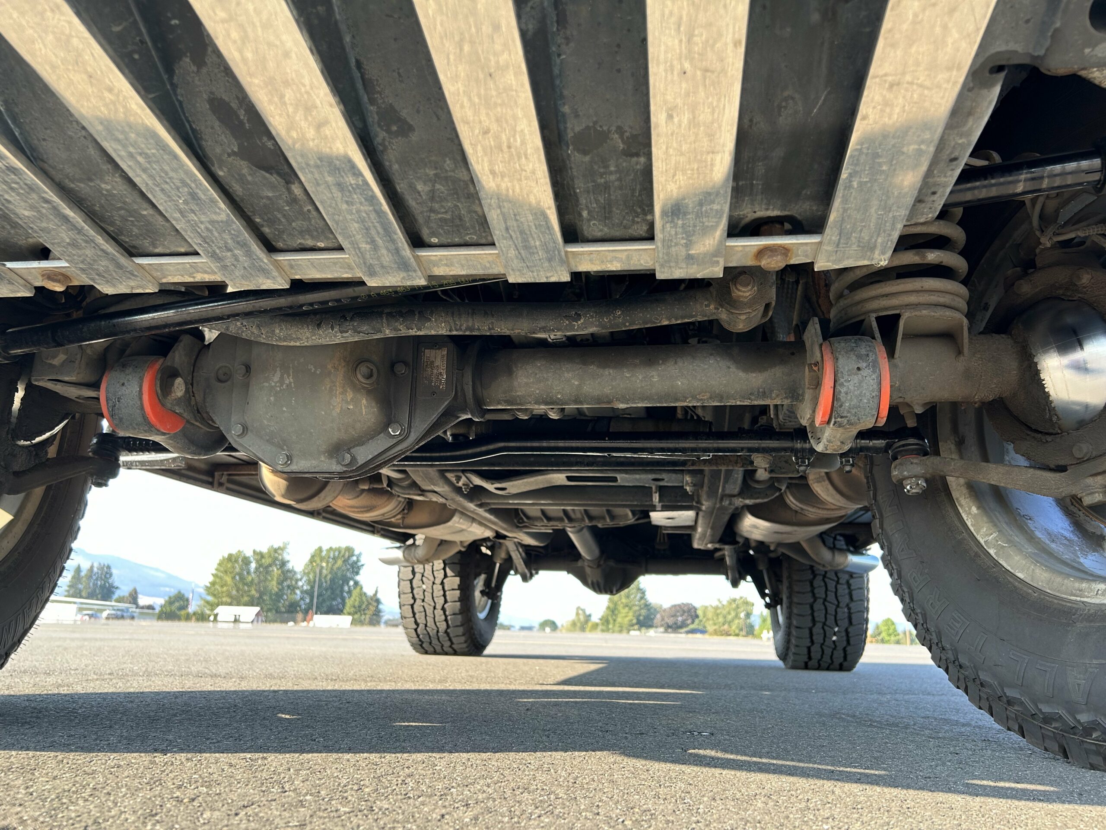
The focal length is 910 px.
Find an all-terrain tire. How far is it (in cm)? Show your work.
Pixel: (820, 617)
Opposite edges: (814, 568), (826, 671)
Apparent size = √((826 − 814)² + (671 − 568)²) = 104 px
Actual size ≈ 43.0 cm
Depth = focal length × actual size / apparent size = 910 × 43.0 / 104 = 376.2 cm
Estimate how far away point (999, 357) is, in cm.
286.6
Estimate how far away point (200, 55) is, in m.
2.705
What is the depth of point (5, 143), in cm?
272.0
